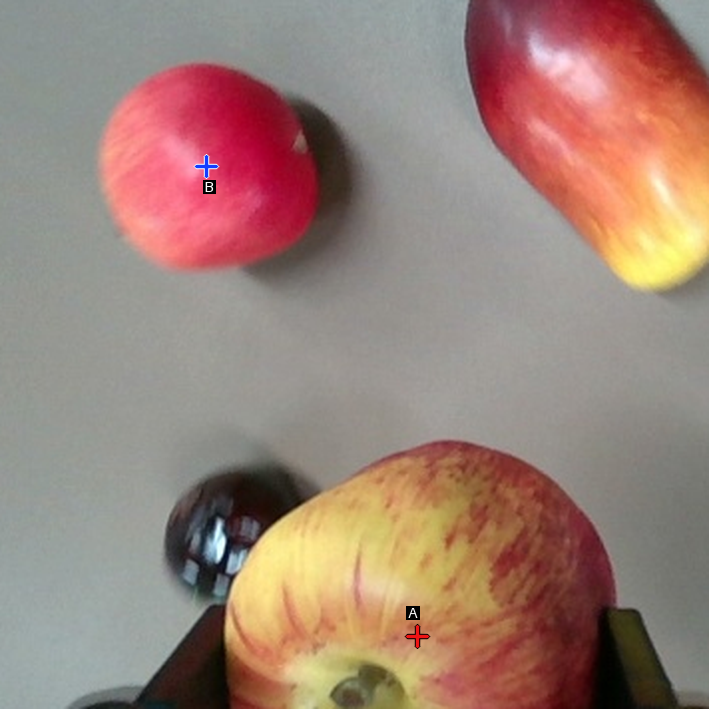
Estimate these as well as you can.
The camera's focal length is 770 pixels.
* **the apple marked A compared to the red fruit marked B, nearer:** The apple.
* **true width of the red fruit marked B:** 76 mm.
